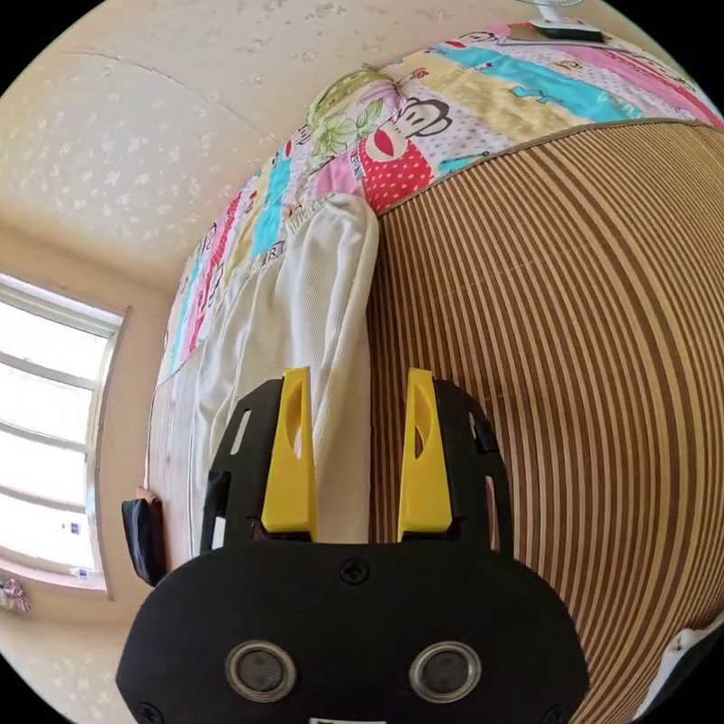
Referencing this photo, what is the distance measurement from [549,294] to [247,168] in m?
1.201

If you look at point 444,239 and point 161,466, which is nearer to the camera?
point 444,239

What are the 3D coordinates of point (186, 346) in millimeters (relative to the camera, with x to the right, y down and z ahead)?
(-585, -61, 727)

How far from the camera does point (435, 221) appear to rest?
0.794ft

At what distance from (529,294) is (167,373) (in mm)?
1164

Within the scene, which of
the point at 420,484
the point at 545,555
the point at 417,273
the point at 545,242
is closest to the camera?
the point at 420,484

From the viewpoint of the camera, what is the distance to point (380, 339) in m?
0.240

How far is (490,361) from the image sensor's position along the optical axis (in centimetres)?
17.3

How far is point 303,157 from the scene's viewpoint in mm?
591

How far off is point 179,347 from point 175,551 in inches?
27.77

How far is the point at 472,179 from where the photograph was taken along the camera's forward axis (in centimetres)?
22.9

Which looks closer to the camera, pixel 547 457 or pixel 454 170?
pixel 547 457

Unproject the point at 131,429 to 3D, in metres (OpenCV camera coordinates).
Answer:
(-1.417, 0.394, 1.125)

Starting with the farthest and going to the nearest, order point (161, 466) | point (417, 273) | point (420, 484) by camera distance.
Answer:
point (161, 466), point (417, 273), point (420, 484)

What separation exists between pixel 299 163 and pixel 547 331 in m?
0.765

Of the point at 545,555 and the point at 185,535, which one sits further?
the point at 185,535

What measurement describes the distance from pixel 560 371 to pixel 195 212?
1486 millimetres

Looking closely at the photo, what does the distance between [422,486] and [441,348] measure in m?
0.149

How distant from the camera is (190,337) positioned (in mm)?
723

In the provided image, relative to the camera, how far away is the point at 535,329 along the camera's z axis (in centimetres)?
15.9

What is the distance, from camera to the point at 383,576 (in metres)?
0.041

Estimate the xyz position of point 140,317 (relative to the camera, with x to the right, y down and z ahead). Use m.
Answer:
(-1.510, -0.332, 1.324)

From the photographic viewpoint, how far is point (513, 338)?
0.168m
